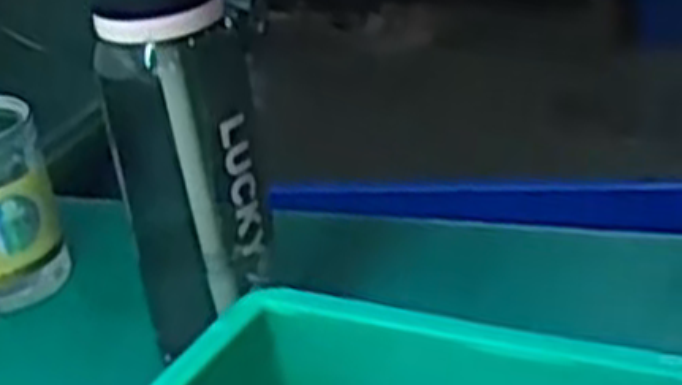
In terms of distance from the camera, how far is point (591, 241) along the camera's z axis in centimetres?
75.6

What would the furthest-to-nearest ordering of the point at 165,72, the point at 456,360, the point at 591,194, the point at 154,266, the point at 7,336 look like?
the point at 591,194
the point at 7,336
the point at 154,266
the point at 165,72
the point at 456,360

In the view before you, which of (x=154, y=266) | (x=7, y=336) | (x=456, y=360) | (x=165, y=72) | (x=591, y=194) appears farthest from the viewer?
(x=591, y=194)

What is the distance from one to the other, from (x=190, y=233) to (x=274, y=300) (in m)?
0.085

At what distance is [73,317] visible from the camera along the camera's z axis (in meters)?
0.754

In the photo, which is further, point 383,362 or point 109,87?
point 109,87

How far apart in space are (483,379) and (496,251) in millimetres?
247

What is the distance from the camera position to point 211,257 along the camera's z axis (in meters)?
0.644

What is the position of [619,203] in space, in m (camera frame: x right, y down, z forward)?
(0.356, 0.014, 1.609)

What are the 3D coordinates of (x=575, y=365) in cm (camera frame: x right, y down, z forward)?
(9.5, 7.0, 51.1)

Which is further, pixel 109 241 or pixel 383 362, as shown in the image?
pixel 109 241

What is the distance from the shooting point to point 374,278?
818mm

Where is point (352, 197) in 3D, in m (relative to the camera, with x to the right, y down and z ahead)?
(0.014, 0.006, 1.634)

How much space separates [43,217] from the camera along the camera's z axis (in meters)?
0.747

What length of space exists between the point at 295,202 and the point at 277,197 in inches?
2.20

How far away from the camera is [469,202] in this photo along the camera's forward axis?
1644 millimetres

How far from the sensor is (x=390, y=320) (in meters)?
0.549

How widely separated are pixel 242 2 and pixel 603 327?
2.067 feet

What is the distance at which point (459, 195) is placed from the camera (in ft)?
5.387

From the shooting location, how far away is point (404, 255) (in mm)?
800

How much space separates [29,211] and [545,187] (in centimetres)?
96.8

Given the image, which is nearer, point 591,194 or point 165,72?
point 165,72

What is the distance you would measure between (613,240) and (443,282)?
0.371 feet
